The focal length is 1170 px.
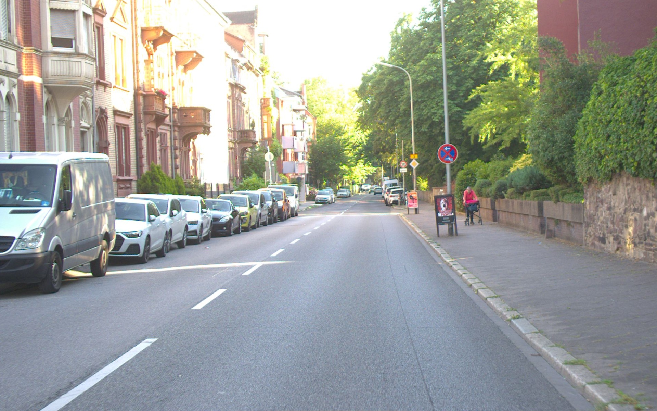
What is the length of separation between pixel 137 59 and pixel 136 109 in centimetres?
218

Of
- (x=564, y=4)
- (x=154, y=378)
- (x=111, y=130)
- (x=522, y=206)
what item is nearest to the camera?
(x=154, y=378)

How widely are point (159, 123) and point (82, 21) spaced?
16.1 metres

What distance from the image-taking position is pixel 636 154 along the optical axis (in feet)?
62.0

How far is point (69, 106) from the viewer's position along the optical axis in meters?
38.4

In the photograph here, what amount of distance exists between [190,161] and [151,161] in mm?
10003

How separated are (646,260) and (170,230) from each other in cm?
1232

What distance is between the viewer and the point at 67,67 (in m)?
37.4

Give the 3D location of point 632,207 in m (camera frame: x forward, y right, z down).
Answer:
(21.04, 5.49, 0.11)

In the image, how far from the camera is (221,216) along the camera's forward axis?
137 ft

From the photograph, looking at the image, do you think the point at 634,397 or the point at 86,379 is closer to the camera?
the point at 634,397

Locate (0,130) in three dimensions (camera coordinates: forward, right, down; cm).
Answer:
(3269, -908, -196)

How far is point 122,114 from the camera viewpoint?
47658mm

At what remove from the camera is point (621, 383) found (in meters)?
8.68

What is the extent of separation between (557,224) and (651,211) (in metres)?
12.2

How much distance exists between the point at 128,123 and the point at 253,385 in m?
40.9

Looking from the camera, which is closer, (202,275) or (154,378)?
(154,378)

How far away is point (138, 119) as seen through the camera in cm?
5049

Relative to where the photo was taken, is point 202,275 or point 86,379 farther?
point 202,275

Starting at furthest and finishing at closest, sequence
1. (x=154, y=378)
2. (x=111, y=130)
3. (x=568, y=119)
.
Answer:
(x=111, y=130)
(x=568, y=119)
(x=154, y=378)

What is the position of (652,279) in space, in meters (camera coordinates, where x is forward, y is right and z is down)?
(16.22, 4.50, 1.08)

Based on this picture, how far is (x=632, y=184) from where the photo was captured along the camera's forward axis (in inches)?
827

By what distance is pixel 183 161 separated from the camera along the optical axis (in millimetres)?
61292
